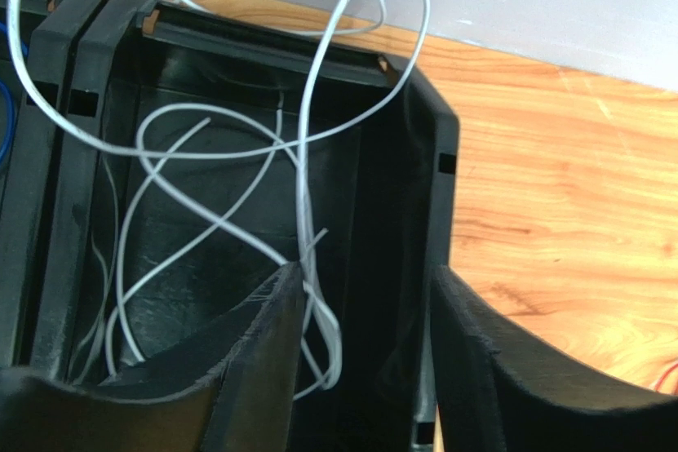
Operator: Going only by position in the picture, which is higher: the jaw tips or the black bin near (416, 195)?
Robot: In the picture, the black bin near (416, 195) appears higher than the jaw tips.
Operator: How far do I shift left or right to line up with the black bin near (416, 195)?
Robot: 0.7 inches right, approximately.
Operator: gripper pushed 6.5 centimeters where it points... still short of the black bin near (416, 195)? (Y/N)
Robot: N
